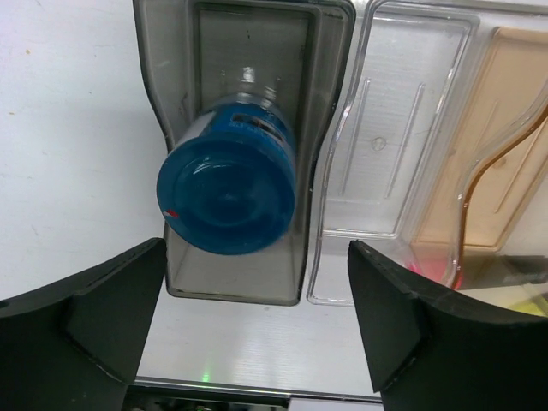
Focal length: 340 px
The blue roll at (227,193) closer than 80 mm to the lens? no
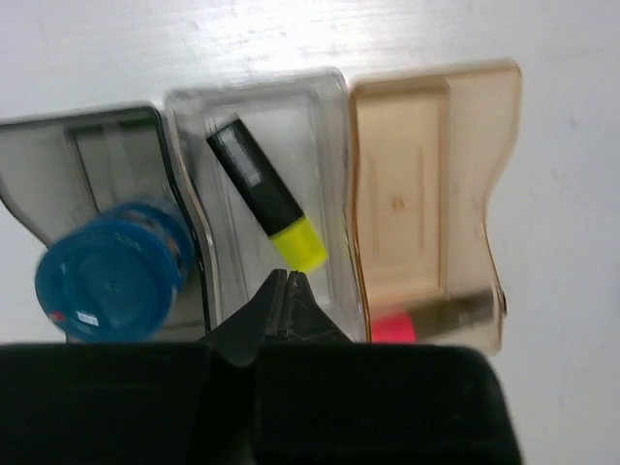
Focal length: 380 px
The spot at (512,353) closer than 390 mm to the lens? yes
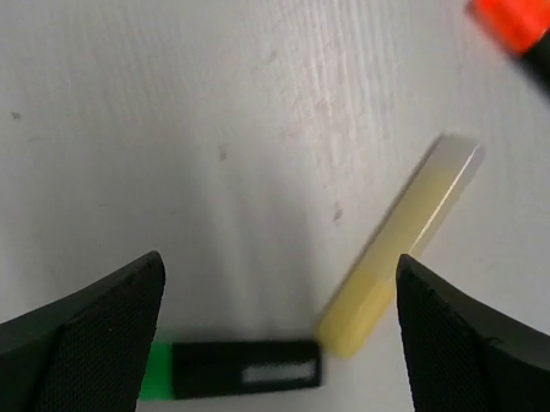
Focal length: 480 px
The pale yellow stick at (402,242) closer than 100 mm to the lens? no
